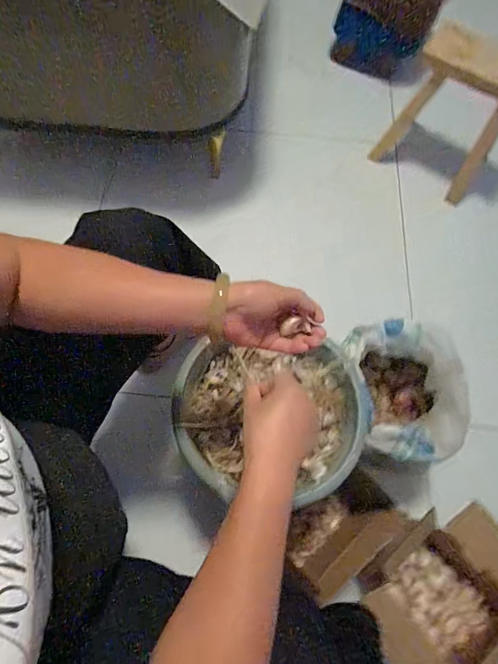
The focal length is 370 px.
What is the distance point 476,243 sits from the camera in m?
1.101

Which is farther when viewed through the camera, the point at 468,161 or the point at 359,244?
the point at 359,244

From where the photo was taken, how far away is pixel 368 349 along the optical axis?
2.156ft

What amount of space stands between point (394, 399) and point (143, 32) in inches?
32.15

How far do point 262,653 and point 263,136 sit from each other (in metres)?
1.195

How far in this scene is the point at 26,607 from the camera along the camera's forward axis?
190 millimetres

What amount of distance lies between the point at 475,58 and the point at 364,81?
0.400 meters

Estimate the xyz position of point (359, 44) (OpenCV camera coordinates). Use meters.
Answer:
(0.295, -0.793, 1.112)

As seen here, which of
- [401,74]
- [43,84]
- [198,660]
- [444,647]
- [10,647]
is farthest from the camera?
[401,74]

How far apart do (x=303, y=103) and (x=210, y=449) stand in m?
1.151

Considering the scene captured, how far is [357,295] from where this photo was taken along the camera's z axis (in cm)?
127.7

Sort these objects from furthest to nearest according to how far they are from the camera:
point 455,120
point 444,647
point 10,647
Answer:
point 455,120 → point 444,647 → point 10,647

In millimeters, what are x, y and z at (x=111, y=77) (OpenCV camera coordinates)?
(-287, -520, 760)

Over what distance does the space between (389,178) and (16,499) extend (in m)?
1.148

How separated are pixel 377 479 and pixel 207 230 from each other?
2.812 ft

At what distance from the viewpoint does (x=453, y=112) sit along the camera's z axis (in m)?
0.935

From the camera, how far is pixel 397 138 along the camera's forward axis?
3.325 ft

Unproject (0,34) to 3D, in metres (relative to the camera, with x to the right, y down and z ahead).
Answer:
(-0.459, -0.544, 0.663)

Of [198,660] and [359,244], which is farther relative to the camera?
[359,244]

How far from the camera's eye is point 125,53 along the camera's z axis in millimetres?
708

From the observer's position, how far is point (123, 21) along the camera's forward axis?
650 mm

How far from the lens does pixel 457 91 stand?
900 millimetres

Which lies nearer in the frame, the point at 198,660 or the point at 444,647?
the point at 198,660
